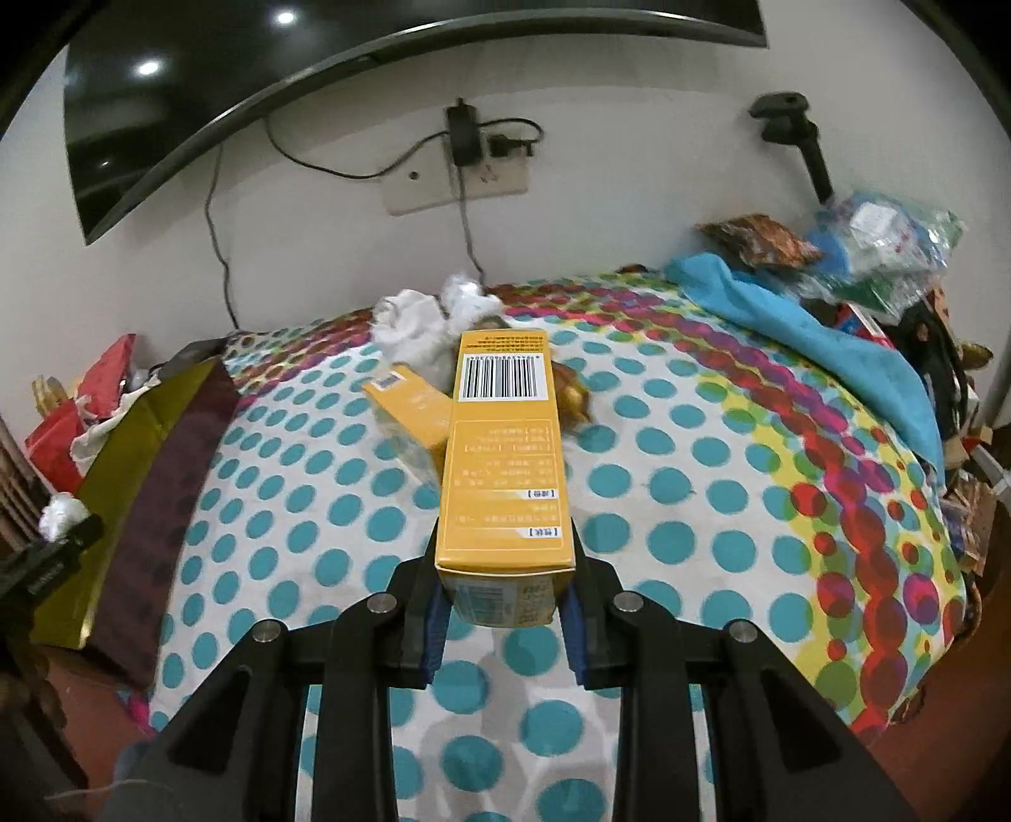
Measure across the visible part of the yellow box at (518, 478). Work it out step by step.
True span ≈ 2.8 cm
Edges: (443, 478), (564, 478)
Span in pixels = 564 - 443 = 121 px
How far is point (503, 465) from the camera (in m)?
0.091
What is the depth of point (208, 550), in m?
0.203
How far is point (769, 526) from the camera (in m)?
0.161
